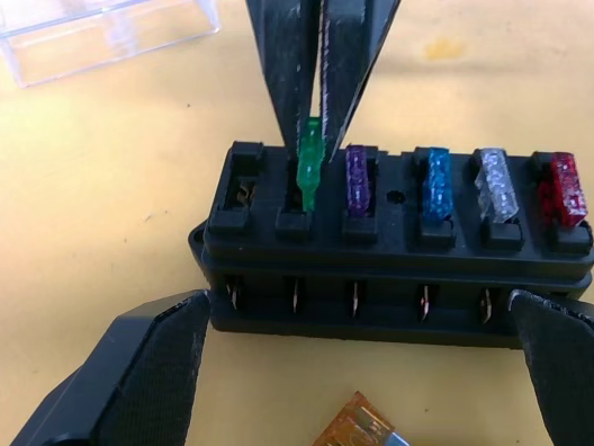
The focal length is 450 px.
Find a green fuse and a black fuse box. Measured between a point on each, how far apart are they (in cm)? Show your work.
Green fuse: at (312, 151), depth ≈ 10.0 cm
Black fuse box: at (322, 273), depth ≈ 10.5 cm
Offset in the image plane ≈ 2.7 cm
Depth offset = 10.5 - 10.0 = 0.5 cm
Total distance = √(offset in the image plane² + depth offset²) = √(2.7² + 0.5²) = 2.7 cm
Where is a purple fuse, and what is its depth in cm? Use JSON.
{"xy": [357, 163], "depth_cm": 10.6}
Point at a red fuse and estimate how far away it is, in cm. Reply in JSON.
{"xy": [567, 202], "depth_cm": 9.9}
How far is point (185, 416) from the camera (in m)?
0.083
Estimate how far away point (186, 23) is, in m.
0.216
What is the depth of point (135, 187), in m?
0.154
